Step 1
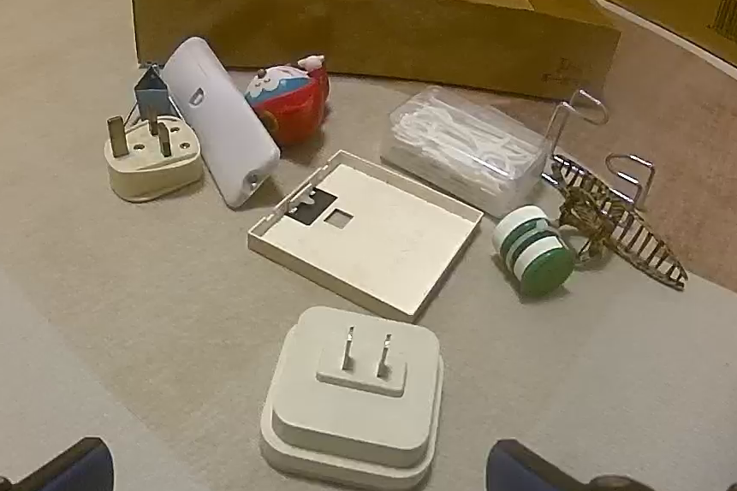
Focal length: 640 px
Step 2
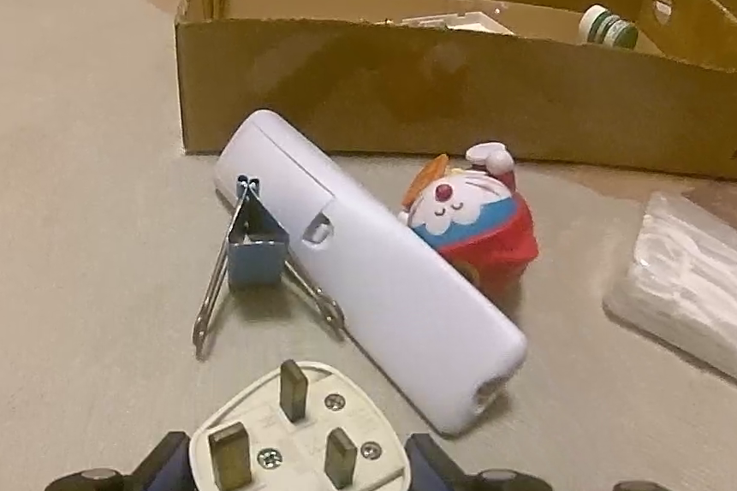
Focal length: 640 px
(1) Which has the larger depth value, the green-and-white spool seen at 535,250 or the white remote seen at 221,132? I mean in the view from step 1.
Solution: white remote
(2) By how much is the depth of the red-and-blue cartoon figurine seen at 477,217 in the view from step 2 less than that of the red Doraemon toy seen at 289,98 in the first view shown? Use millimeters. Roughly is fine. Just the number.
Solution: 137
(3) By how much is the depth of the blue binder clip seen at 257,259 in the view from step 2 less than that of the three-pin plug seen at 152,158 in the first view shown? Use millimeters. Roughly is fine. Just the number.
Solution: 118
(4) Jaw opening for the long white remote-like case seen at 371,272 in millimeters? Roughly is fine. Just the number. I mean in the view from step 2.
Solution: 36
